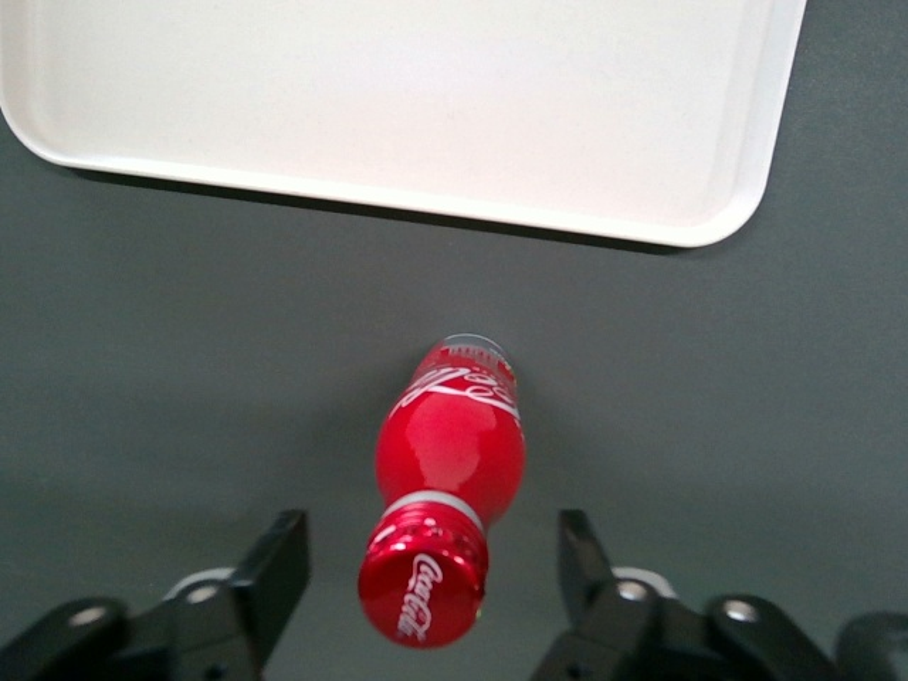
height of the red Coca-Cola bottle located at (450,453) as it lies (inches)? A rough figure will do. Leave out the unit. 7
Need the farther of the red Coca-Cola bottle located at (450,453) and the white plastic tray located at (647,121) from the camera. white plastic tray
